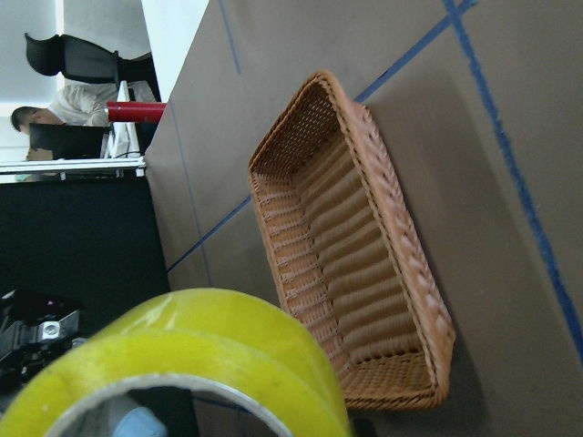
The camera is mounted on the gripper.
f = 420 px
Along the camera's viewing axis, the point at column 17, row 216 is 48.9 in out.
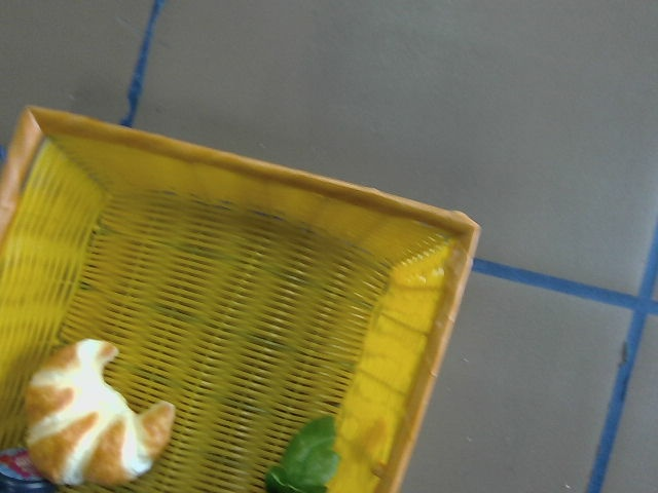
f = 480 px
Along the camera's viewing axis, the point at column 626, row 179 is 13.6 in out.
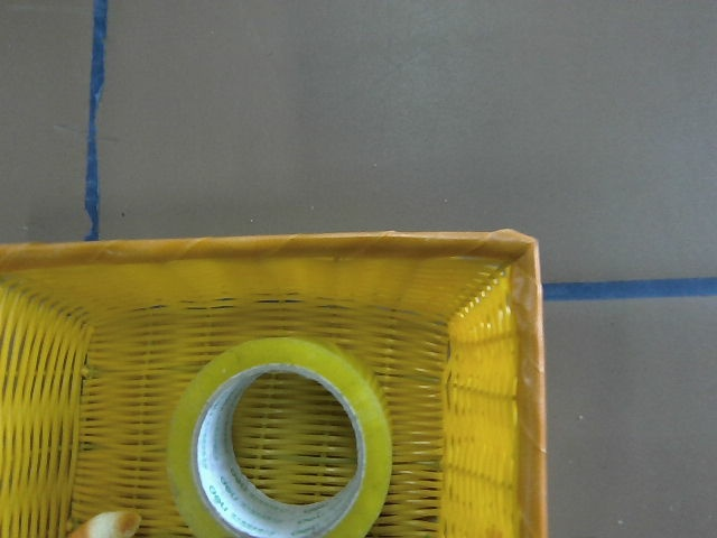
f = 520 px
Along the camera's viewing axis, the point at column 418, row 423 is 11.3 in out.
